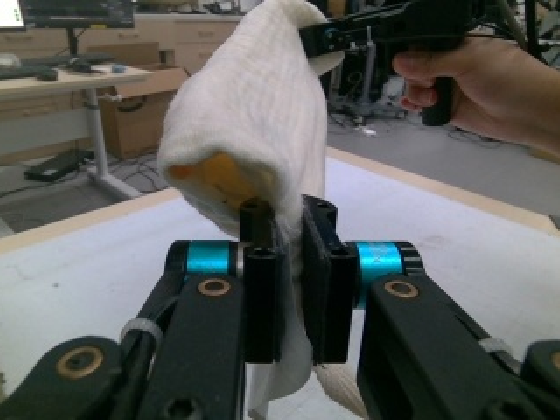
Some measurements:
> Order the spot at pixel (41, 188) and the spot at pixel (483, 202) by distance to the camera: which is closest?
spot at pixel (483, 202)
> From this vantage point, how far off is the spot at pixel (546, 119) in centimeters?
29.9
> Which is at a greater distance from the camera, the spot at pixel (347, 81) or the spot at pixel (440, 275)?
spot at pixel (347, 81)
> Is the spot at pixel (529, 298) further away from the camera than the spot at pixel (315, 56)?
yes
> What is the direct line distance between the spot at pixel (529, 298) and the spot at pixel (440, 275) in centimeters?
8.2
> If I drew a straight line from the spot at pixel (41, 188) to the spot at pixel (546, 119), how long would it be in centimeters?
226.6
